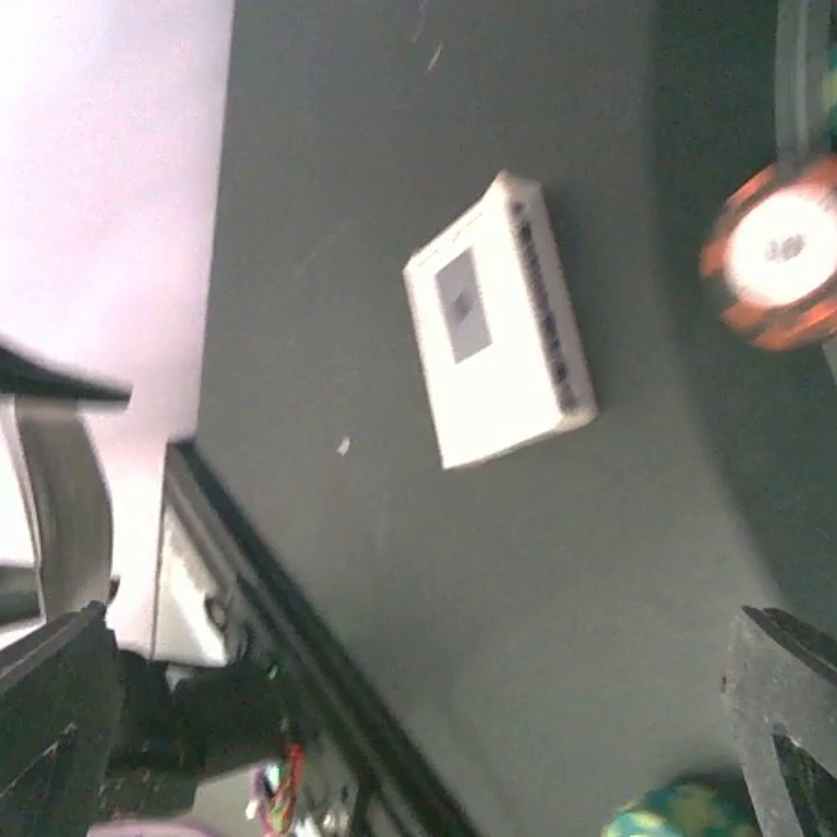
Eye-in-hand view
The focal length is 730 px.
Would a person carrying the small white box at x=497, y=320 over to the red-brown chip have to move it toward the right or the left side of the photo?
right

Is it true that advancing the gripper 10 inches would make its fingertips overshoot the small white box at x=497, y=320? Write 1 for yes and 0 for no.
1

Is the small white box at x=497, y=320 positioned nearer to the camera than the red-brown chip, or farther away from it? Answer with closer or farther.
farther

